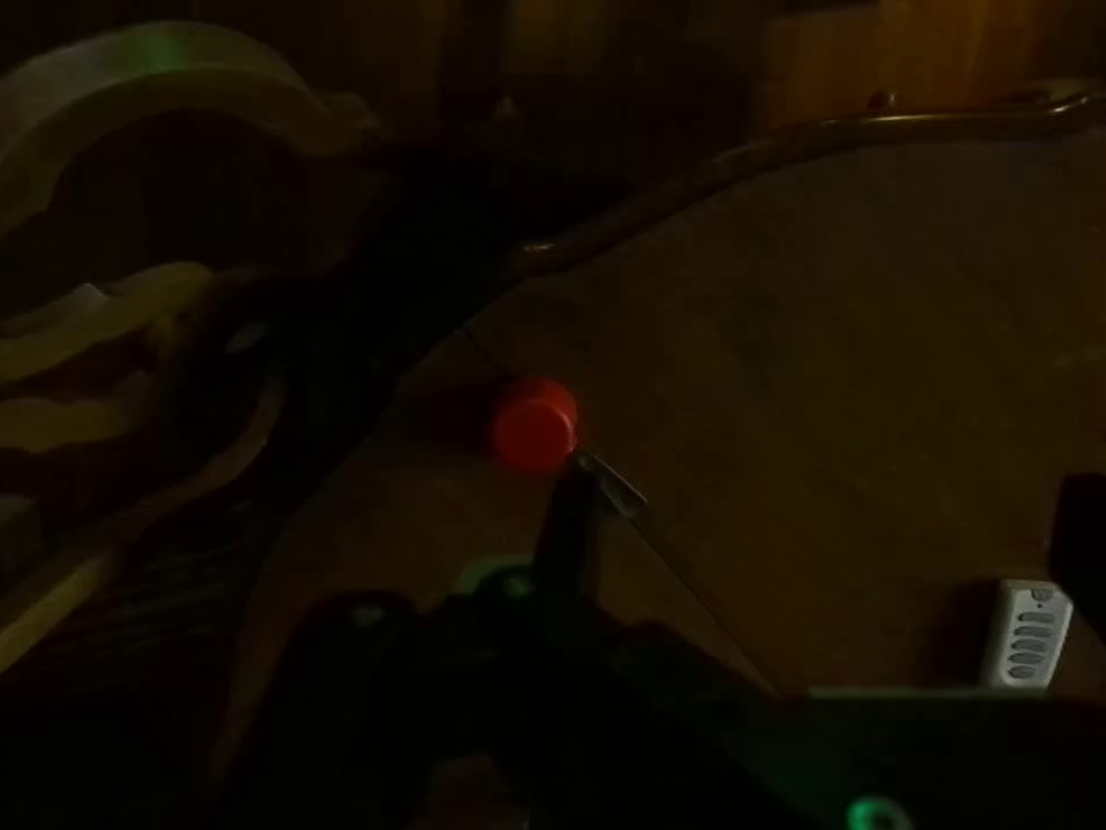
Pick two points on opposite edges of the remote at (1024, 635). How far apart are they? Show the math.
Real size: about 5.1 cm
Edges: (992, 629), (1062, 644)
Apparent size = sqrt((1062 - 992)^2 + (644 - 629)^2) = 72 px
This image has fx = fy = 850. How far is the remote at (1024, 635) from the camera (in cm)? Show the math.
Depth = focal length * real size / apparent size = 850 * 5.1 / 72 = 60.2 cm
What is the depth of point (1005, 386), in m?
0.550
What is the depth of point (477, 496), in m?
0.572
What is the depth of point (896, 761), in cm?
8.2
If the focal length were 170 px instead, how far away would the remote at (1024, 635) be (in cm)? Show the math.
Depth = focal length * real size / apparent size = 170 * 5.1 / 72 = 12.0 cm
